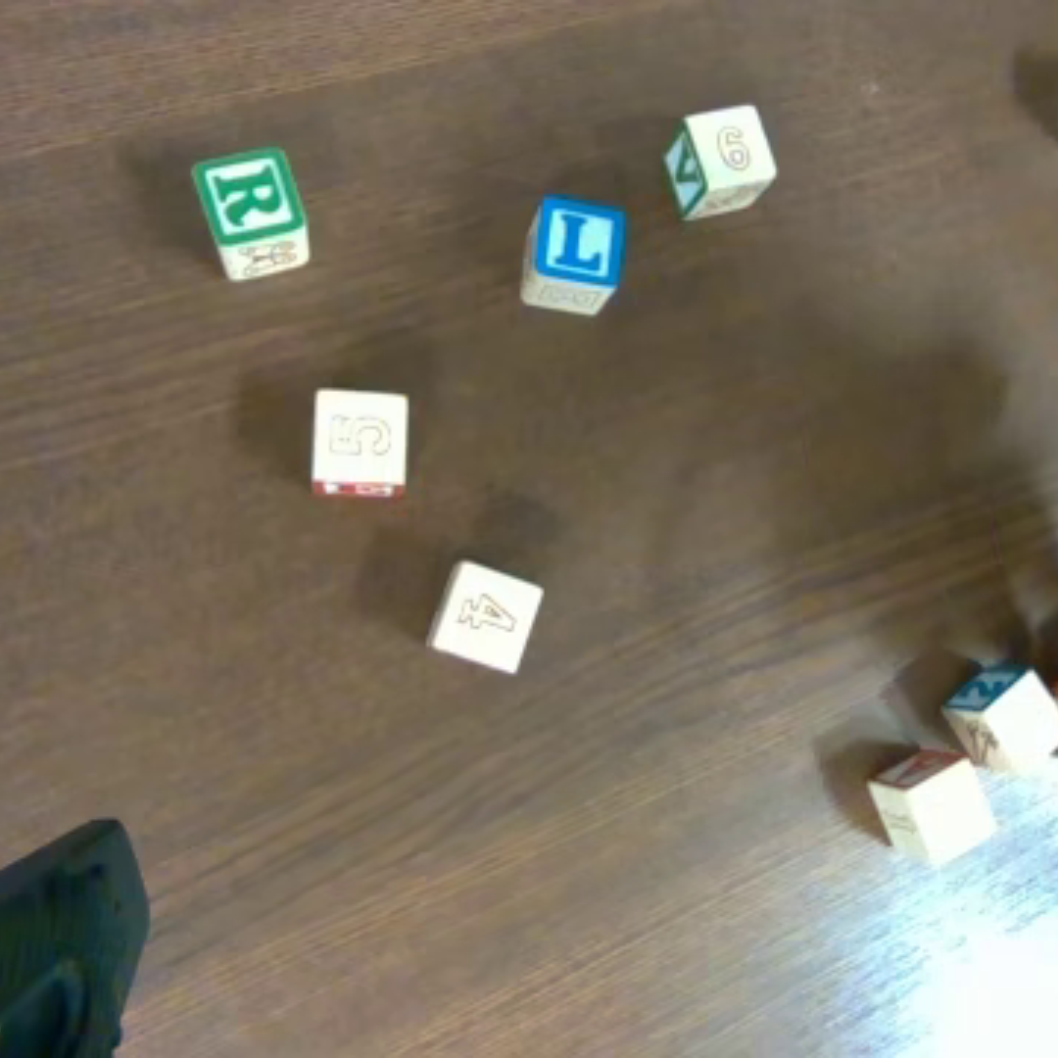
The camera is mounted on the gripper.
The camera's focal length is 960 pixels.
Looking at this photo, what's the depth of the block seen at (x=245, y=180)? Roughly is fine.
I'd say 32 cm.
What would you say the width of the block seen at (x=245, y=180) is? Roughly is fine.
Just about 3 cm.
